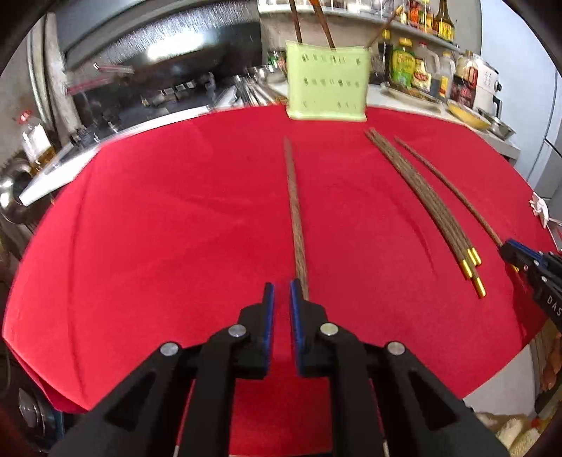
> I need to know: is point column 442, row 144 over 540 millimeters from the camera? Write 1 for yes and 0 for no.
0
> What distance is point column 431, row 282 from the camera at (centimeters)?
It's about 13.0 centimeters away.
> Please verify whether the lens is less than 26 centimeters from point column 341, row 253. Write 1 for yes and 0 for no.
1
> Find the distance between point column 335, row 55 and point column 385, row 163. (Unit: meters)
About 0.193 meters, straight-line.
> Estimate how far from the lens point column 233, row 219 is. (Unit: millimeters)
That's 179 millimeters.
